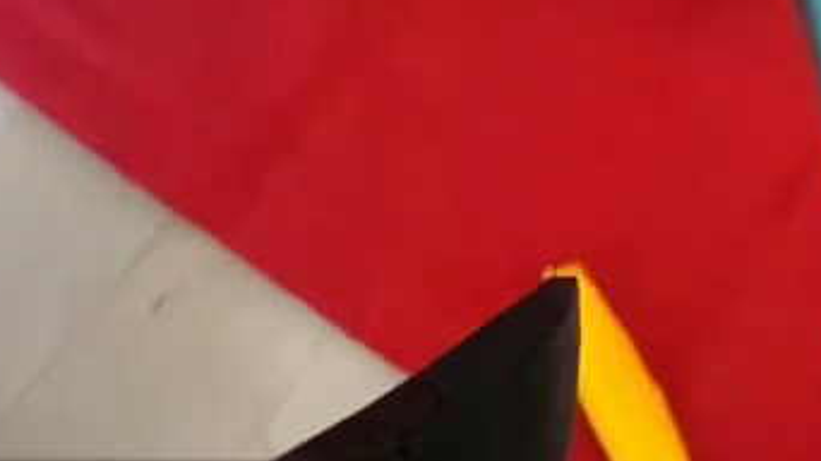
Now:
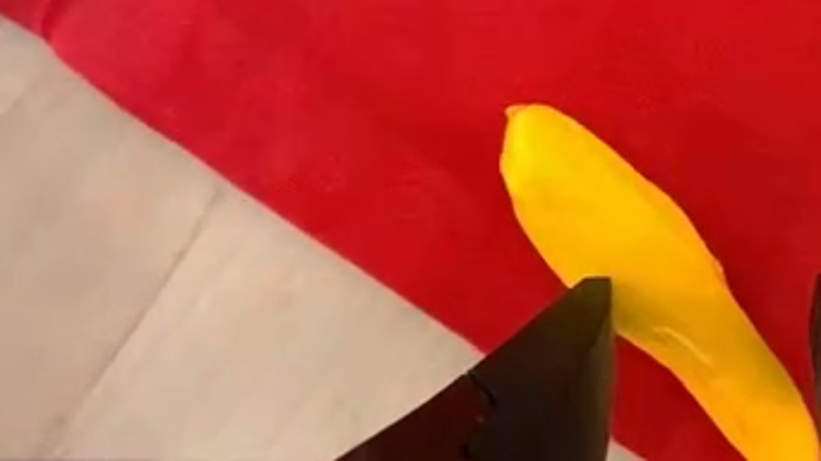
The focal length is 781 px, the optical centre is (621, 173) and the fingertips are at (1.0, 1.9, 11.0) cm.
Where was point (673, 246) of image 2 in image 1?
[636, 381]
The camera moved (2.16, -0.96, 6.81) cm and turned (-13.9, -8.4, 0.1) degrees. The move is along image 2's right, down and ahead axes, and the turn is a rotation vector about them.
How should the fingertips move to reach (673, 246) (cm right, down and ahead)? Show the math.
Match in image 1: (636, 381)
Lens distortion: small
Corrected for the turn = (636, 381) rotated by (13.9, 8.4, -0.1) degrees = (750, 188)
Shift in x = 750 - 673 = 77 px
Pixels from centre = 750 - 621 = 129 px
Depth = (focal length * move right - pixels from centre * move ahead) / shift = (781 * 2.16 - 129 * 6.81) / 77 = (1686.96 - 878.49) / 77 = 808.47 / 77 = 10.5 cm
Right of the camera = (x - centre x) * depth / focal length = (673 - 621) * 10.5 / 781 = 0.7 cm
Down from the camera = (y - centre y) * depth / focal length = (246 - 173) * 10.5 / 781 = 1.0 cm
Offset = (right, down, depth) - fingertips = (0.7, 1.0, 10.5) - (1.0, 1.9, 11.0) = (-0.3, -0.9, -0.5) cm
If I closed now, would that point be between the fingertips? maybe
